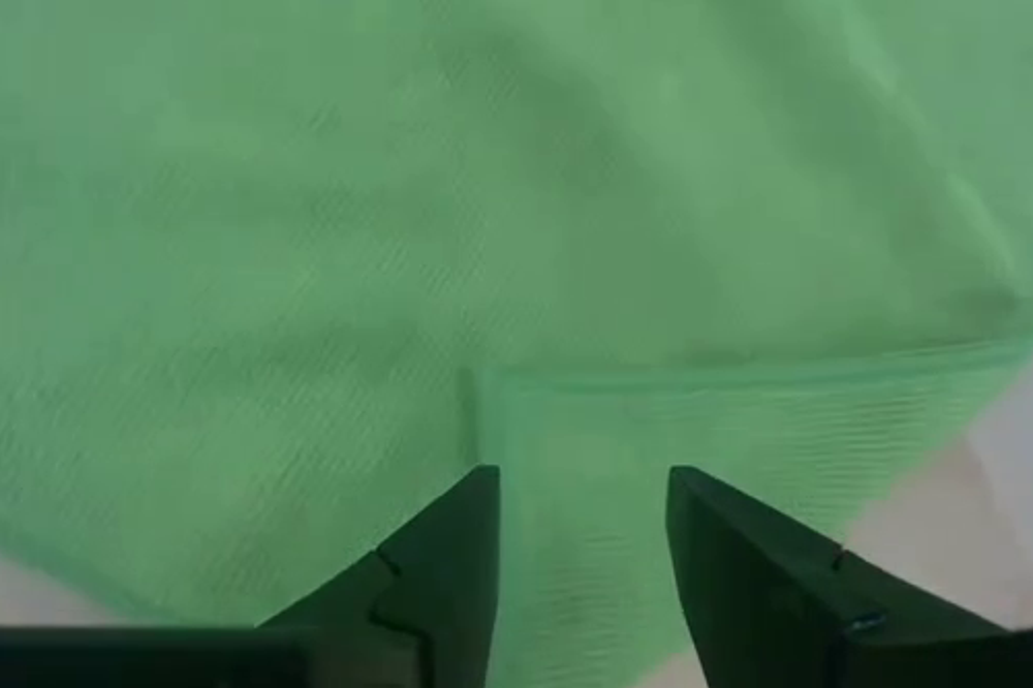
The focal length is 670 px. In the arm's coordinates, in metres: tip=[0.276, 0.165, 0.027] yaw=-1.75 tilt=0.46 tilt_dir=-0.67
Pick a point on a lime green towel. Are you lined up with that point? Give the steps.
Lime green towel: at (304, 251)
Spot straight below the gripper: (525, 465)
Offset right in the image ≈ -0.048 m
Offset up in the image ≈ 0.046 m
Image right, in the arm's axes = (cos(yaw), sin(yaw)) = (cos(-1.75), sin(-1.75)) = (-0.178, -0.984)
Image up, in the arm's axes = (-sin(yaw), cos(yaw)) = (0.984, -0.178)
Move = offset right · image right + offset up · image up = -0.048 · (-0.178, -0.984) + 0.046 · (0.984, -0.178) = (0.054, 0.039) m
Target = tip + move = (0.276, 0.165) + (0.054, 0.039) = (0.330, 0.204) m
Distance to move = √(0.054² + 0.039²) = 0.067 m
Lined up (within 0.02 m)? 0.067 ≥ 0.02, so no
